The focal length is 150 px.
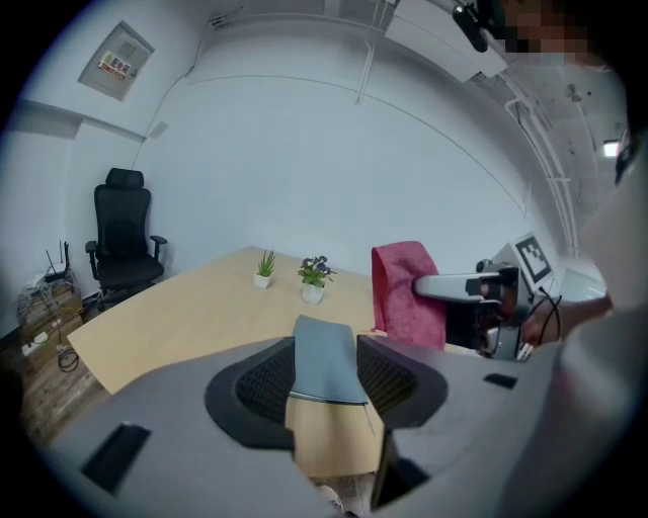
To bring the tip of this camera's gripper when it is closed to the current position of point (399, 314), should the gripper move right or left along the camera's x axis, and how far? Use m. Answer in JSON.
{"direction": "right", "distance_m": 0.077}

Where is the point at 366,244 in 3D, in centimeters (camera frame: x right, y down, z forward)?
(29.9, -10.6, 109.4)

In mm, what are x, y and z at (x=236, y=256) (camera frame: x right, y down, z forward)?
(-458, -11, 720)

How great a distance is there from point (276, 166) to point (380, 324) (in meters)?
1.152

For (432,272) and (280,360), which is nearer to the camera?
(280,360)

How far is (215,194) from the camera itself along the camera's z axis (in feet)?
3.188

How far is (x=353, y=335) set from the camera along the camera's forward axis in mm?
393

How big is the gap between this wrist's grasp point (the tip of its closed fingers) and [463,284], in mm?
147

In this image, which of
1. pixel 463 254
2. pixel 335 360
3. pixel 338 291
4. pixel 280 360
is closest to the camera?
pixel 280 360

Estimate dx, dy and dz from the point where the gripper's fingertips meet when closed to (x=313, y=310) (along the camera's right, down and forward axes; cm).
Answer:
(-4.6, 11.0, 35.8)

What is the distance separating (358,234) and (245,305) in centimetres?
88.7

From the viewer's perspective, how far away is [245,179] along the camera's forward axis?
3.164ft

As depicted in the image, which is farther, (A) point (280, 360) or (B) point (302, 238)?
(B) point (302, 238)

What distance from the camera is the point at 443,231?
1.092 meters

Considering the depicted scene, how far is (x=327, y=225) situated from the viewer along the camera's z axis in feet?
3.466

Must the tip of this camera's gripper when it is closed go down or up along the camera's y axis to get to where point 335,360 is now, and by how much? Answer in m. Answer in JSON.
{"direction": "down", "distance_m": 0.156}

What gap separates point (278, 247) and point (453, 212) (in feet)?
4.837

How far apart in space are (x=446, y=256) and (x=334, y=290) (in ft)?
3.727

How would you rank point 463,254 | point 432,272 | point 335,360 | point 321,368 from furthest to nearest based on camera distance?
point 463,254 > point 335,360 > point 321,368 > point 432,272

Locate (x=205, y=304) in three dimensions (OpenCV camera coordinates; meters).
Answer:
(-0.310, 0.117, 0.325)

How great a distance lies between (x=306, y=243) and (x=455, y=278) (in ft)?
3.236

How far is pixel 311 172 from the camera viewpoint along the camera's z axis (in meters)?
0.977

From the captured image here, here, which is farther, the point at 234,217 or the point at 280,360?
the point at 234,217

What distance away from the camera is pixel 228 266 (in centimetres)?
57.8

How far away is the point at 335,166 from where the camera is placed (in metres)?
0.973

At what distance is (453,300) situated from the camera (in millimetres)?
138

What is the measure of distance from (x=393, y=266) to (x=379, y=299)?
46 mm
